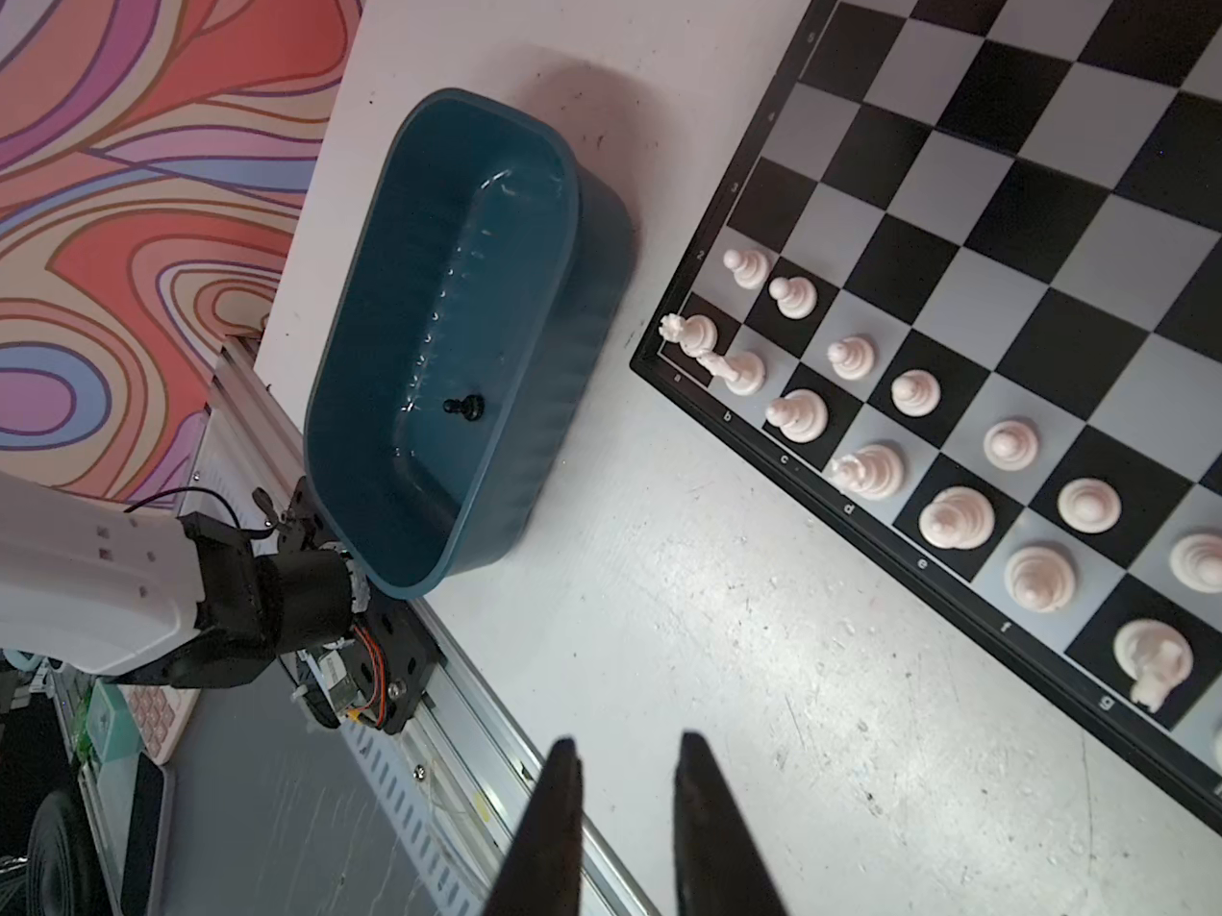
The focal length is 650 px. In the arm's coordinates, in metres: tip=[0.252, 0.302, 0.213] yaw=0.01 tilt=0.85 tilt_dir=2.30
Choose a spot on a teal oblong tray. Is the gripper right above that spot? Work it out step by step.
Teal oblong tray: pixel (371, 297)
Going straight down, the gripper lands at: (919, 599)
Error right in the image ≈ -0.301 m
Error up in the image ≈ 0.156 m
Image right, in the arm's axes = (cos(yaw), sin(yaw)) = (cos(0.01), sin(0.01)) = (1.000, 0.010)
Image up, in the arm's axes = (-sin(yaw), cos(yaw)) = (-0.010, 1.000)
Move = error right × image right + error up × image up = -0.301 × (1.000, 0.010) + 0.156 × (-0.010, 1.000) = (-0.303, 0.153) m
New position = tip + move = (0.252, 0.302) + (-0.303, 0.153) = (-0.051, 0.455) m
Distance to move = √((-0.303)² + 0.153²) = 0.339 m
Lined up (within 0.02 m)? 0.339 ≥ 0.02, so no
